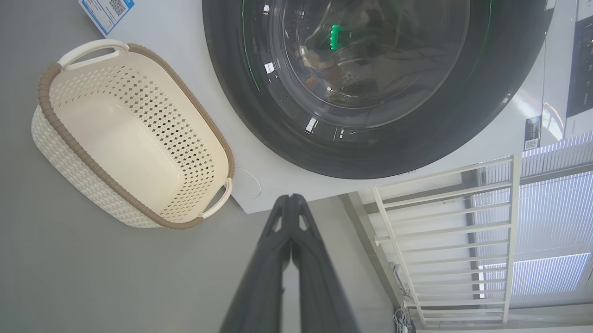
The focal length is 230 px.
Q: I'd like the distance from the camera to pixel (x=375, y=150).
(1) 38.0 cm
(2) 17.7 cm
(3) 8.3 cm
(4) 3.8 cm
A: 1
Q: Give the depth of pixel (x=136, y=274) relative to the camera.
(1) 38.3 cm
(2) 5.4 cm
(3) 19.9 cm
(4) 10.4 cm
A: 1
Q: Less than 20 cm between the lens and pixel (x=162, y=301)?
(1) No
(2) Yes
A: 1
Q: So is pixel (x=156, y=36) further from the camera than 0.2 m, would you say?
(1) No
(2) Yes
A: 2
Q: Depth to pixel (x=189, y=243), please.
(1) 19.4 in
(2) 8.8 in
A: 1
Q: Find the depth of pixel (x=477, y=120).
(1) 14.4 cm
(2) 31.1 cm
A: 2
